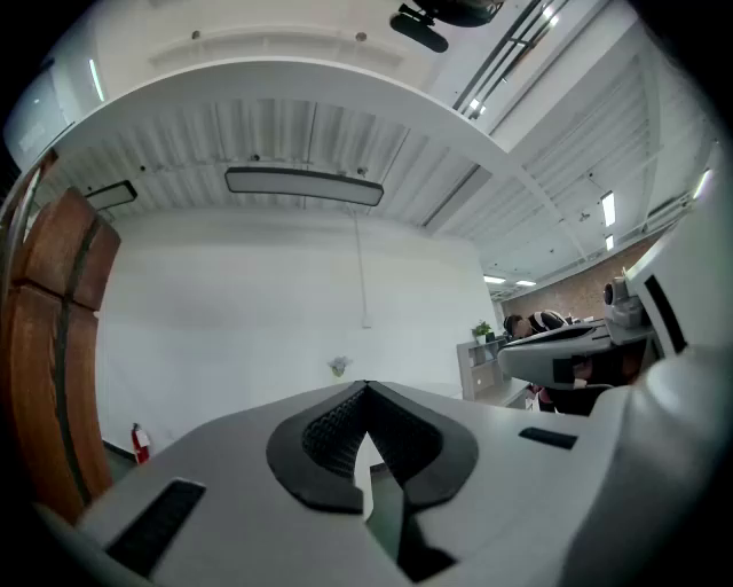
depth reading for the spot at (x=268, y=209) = 1.6 m
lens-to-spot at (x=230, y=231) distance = 1.4 m
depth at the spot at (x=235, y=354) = 1.1 m
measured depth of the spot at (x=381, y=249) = 1.9 m
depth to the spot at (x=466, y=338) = 1.9 m
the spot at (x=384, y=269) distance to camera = 1.8 m
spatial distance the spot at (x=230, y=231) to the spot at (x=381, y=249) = 1.6 m
